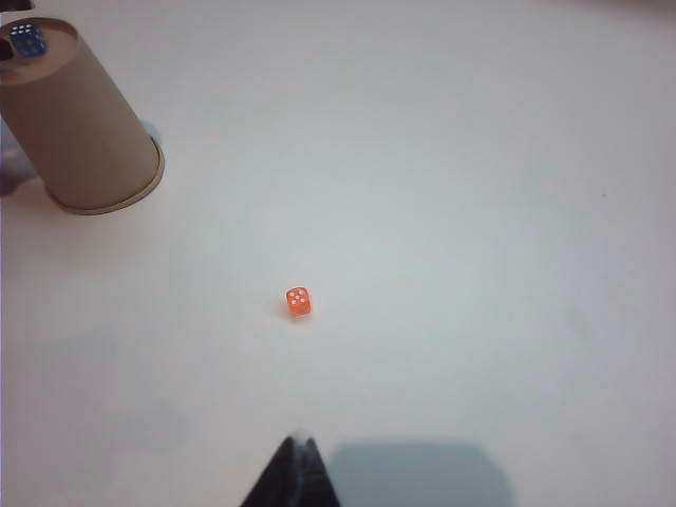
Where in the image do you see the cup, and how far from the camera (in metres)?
[86,127], 0.262 metres

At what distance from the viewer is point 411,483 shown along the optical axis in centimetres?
22.8

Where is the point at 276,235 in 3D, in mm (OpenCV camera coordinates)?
(-42, -11, 297)

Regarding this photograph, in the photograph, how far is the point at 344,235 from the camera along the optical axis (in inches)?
11.69

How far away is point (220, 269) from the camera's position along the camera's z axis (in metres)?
0.285

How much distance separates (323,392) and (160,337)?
0.312 feet

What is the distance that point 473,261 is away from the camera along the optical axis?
0.288 m

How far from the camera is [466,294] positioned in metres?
0.277

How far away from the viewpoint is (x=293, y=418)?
0.795ft

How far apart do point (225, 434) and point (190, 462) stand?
2.0cm

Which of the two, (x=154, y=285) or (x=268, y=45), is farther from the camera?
(x=268, y=45)

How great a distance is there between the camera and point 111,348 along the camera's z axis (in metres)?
0.261

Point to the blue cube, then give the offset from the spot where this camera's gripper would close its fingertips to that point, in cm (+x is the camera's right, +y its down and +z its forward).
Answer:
(29, 40), offset (-14.8, -14.2, 14.2)

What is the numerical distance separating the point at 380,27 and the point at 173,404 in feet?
1.064

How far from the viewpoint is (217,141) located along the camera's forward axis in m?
0.336

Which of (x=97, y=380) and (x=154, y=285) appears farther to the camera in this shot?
(x=154, y=285)

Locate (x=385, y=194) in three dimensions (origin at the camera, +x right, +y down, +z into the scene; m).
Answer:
(0.027, -0.037, 0.313)

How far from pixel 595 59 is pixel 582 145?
0.094 metres

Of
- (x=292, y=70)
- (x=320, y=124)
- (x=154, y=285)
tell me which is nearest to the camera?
(x=154, y=285)
